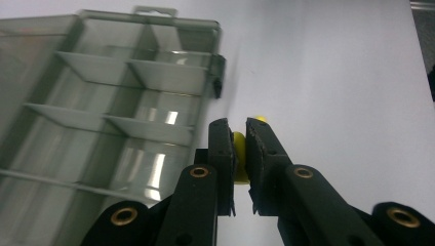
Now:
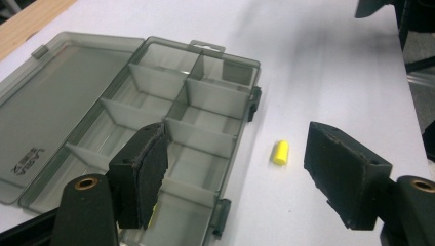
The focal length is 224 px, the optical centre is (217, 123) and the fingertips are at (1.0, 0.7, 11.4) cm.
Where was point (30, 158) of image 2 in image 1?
out of view
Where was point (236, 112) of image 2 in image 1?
[198, 90]
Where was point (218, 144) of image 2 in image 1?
[177, 135]
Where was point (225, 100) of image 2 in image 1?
[183, 79]
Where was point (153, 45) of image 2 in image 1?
[90, 21]
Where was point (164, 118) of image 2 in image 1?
[105, 116]
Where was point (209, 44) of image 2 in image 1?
[156, 8]
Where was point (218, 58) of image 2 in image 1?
[169, 26]
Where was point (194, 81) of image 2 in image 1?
[139, 61]
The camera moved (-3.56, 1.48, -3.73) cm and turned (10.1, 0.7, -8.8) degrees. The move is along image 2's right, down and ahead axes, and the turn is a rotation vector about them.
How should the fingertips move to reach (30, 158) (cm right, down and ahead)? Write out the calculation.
Same point in image 1: out of view, so can't triangulate
Estimated depth ~ 19.3 cm
Right of the camera ~ -16.4 cm
Down from the camera ~ 3.1 cm
Offset = (right, down, depth) - fingertips = (-16.4, 3.1, 19.3) - (1.0, 0.7, 11.4) = (-17.4, 2.4, 7.9) cm
Between the fingers? no
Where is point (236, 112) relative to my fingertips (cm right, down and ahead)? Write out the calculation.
Same point in image 1: (198, 90)
Lens distortion: small
Without the rotation = (198, 90) rotated by (-10.1, -0.7, 8.8) degrees = (198, 127)
Disparity in x = 198 - 236 = -38 px
Pixels from centre = 198 - 217 = -19 px
Depth = (focal length * move right - pixels from centre * move ahead) / disparity = (224 * (-3.56) - (-19) * (-3.73)) / (-38) = (-797.44 - 70.87) / (-38) = -868.31 / (-38) = 22.9 cm
Right of the camera = (x - centre x) * depth / focal length = (236 - 217) * 22.9 / 224 = 1.9 cm
Down from the camera = (y - centre y) * depth / focal length = (112 - 123) * 22.9 / 224 = -1.1 cm
Offset = (right, down, depth) - fingertips = (1.9, -1.1, 22.9) - (1.0, 0.7, 11.4) = (0.9, -1.8, 11.5) cm
Between the fingers? no
